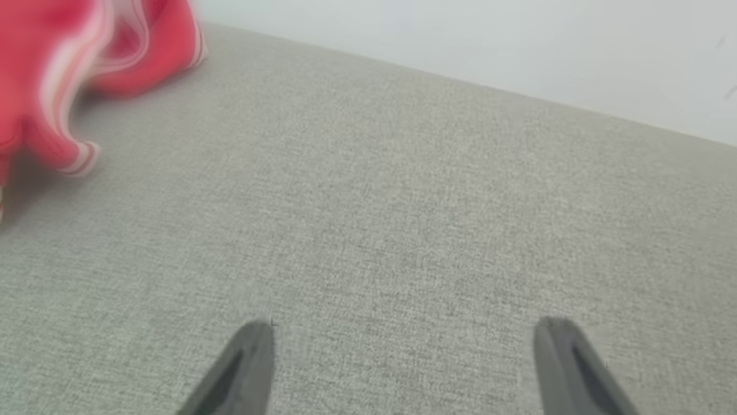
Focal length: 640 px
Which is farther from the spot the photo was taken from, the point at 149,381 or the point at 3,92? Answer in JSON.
{"result": "point at 3,92"}
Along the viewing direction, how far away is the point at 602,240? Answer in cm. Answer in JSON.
{"result_cm": 28}
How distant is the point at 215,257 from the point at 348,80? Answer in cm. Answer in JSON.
{"result_cm": 20}
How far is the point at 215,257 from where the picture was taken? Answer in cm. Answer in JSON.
{"result_cm": 24}
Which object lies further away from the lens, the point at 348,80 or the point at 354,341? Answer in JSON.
{"result": "point at 348,80"}
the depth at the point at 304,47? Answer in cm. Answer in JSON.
{"result_cm": 46}
